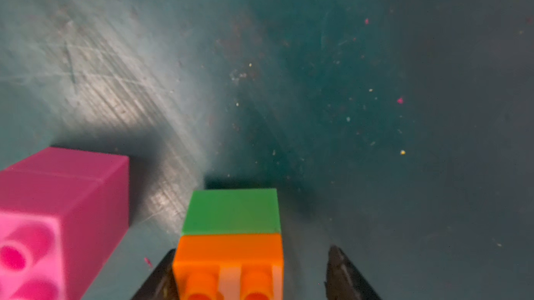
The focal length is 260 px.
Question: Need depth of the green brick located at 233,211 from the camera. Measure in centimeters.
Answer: Somewhere near 8.9 centimeters.

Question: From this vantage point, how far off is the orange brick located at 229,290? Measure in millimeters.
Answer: Depth: 76 millimeters.

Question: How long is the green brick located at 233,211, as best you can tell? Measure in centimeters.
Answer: Roughly 3.2 centimeters.

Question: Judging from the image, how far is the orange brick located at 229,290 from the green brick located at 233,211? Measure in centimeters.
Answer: ~2.2 centimeters

